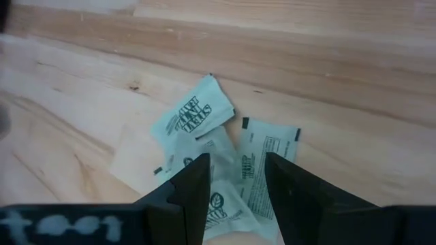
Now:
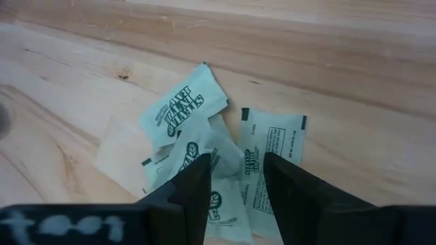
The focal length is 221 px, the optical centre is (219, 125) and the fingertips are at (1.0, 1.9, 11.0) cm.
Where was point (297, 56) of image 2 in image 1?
[298, 67]
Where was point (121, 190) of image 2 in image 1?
[136, 195]
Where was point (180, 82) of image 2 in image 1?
[188, 92]
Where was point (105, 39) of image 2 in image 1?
[115, 52]
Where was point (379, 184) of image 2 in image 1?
[376, 187]
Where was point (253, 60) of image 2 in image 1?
[256, 70]
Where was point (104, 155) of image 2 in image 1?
[119, 163]
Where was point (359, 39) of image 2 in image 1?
[356, 50]
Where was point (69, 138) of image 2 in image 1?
[85, 147]
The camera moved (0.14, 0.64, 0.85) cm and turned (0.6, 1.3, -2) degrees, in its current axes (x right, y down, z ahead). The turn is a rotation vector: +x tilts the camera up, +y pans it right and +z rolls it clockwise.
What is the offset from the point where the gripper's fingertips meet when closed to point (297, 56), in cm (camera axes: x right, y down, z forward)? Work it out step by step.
Match in image 1: (298, 67)
Lens distortion: small
With the camera's turn undone = (298, 67) rotated by (-0.6, -1.3, 2) degrees = (294, 73)
Disparity in y = 73 - 56 = 17 px
Pixels from centre = 73 - 125 = -52 px
Depth = (focal length * move down - pixels from centre * move ahead) / disparity = (221 * 0.64 - (-52) * 0.85) / 17 = (141.44 - (-44.2)) / 17 = 185.64 / 17 = 10.9 cm
Right of the camera = (x - centre x) * depth / focal length = (297 - 219) * 10.9 / 221 = 3.8 cm
Down from the camera = (y - centre y) * depth / focal length = (56 - 125) * 10.9 / 221 = -3.4 cm
From the fingertips = (right, down, depth) - fingertips = (3.8, -3.4, 10.9) - (1.0, 1.9, 11.0) = (2.8, -5.3, -0.1) cm
Would closing now pinch that exact spot? no
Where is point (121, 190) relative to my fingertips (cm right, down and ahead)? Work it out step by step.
Match in image 1: (136, 195)
Lens distortion: small
With the camera's turn undone = (136, 195) rotated by (-0.6, -1.3, 2) degrees = (127, 195)
Disparity in x = 127 - 121 = 6 px, too small to triangulate
Depth by eye ≈ 15.6 cm
Right of the camera = (x - centre x) * depth / focal length = (121 - 219) * 15.6 / 221 = -6.9 cm
Down from the camera = (y - centre y) * depth / focal length = (190 - 125) * 15.6 / 221 = 4.6 cm
From the fingertips = (right, down, depth) - fingertips = (-6.9, 4.6, 15.6) - (1.0, 1.9, 11.0) = (-7.9, 2.7, 4.6) cm
Would closing now pinch that exact spot? no
